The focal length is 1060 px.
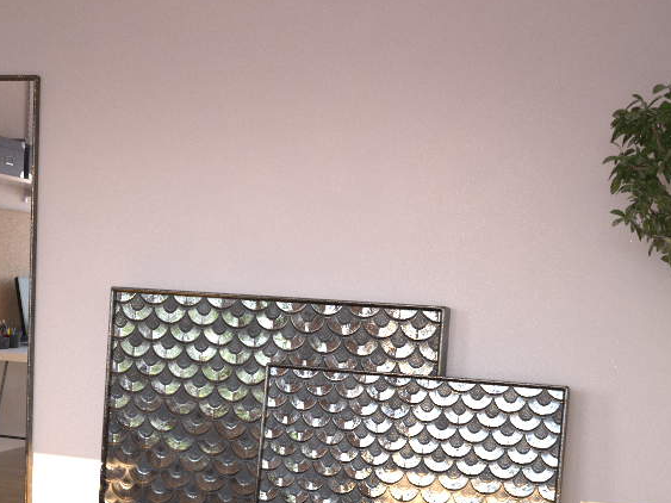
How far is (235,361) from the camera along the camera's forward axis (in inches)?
147

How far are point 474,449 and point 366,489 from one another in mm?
388

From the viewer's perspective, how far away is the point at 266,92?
3.84 metres

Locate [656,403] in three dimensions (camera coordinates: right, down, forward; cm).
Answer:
(105, 49, 341)

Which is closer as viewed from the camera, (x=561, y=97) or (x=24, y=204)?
(x=561, y=97)

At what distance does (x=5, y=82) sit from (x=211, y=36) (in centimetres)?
86

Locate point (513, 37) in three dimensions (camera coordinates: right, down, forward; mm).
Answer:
(584, -696, 3592)

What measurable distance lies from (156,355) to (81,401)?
42cm

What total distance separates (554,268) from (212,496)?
1.44 meters

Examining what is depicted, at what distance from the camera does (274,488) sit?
3.55m

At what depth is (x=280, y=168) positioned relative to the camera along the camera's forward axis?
12.5 ft

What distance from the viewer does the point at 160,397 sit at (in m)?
3.81

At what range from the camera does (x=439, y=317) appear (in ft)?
11.6

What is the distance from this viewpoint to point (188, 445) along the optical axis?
3.76 meters

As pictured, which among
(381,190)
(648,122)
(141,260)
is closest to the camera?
(648,122)

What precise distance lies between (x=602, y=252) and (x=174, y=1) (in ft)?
5.81

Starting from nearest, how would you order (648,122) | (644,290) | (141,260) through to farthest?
(648,122), (644,290), (141,260)

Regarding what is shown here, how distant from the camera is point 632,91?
3474mm

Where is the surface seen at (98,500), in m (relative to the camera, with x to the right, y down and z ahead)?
(-0.88, 0.92, 3.83)

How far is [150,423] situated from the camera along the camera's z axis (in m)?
3.81

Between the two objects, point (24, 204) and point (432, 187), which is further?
point (24, 204)

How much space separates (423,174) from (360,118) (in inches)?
11.8

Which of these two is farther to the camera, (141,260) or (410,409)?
(141,260)
